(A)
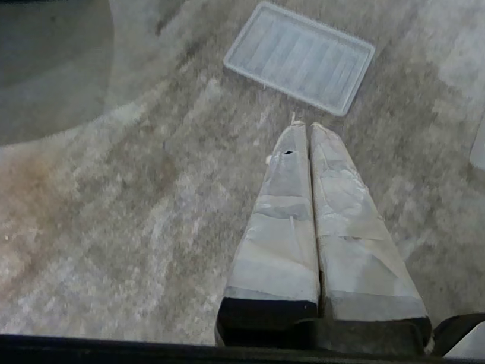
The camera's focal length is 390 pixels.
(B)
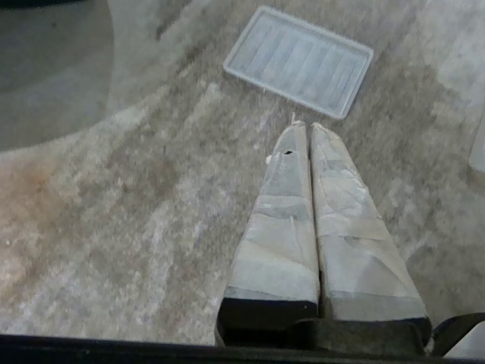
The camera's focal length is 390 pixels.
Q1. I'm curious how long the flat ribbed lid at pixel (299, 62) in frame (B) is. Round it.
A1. 0.28 m

